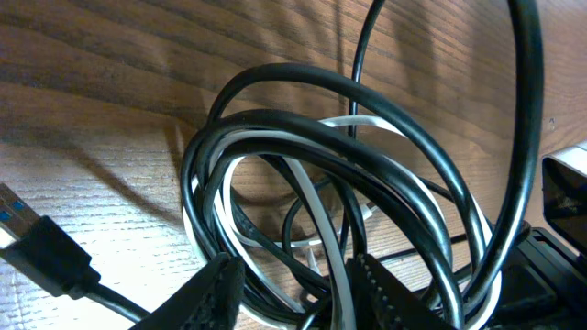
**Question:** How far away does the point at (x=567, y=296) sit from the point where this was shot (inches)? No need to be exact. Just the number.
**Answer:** 5

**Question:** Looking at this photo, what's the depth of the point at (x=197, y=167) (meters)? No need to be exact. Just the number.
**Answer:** 0.11

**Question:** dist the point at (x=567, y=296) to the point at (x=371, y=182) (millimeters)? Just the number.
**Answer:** 107

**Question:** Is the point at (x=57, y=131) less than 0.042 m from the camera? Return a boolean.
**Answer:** false

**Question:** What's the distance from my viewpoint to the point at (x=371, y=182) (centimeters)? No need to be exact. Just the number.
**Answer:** 8

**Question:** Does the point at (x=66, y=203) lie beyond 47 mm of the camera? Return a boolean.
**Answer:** true

